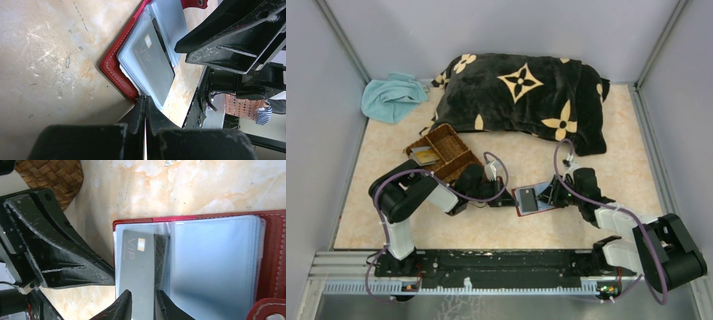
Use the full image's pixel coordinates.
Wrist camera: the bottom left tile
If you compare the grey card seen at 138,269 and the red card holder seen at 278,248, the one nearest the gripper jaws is the grey card.
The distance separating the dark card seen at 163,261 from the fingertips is 3.0 cm.
